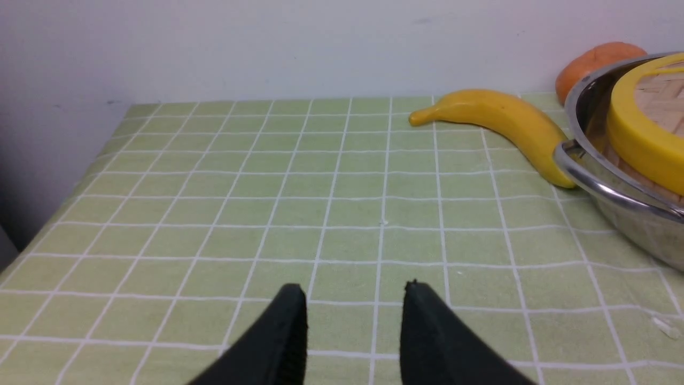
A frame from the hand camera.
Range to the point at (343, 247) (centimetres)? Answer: Around 36.4 cm
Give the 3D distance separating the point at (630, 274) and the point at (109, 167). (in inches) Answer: Around 18.0 in
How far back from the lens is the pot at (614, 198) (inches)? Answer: Around 11.4 in
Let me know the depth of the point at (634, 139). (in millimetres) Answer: Around 296 mm
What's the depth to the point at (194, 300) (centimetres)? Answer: Around 33.0 cm
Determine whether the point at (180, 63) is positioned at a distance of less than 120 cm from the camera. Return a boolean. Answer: True
